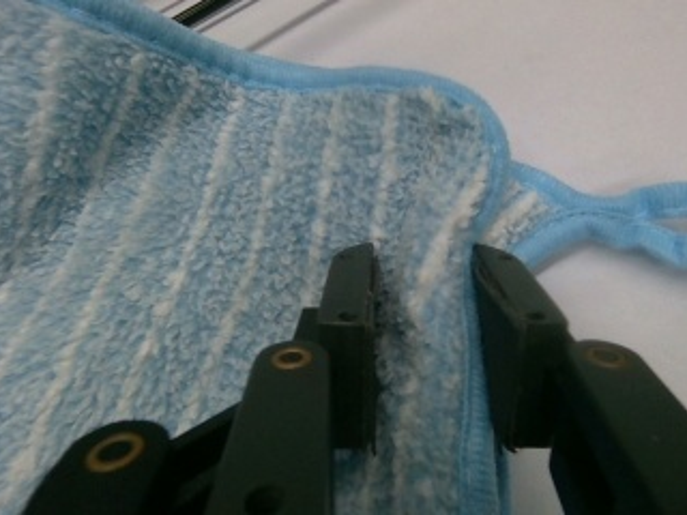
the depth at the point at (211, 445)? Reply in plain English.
It's roughly 2.5 in from the lens.
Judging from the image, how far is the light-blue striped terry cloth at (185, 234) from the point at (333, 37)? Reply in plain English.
Estimated: 3.4 in.
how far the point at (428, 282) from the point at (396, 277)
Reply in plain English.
It comes to 0.3 in.
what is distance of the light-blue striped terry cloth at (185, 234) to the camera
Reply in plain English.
Depth: 4.5 in.
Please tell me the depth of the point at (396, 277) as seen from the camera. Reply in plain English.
3.8 in, roughly.
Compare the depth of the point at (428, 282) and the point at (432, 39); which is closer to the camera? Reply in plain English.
Looks like the point at (428, 282).
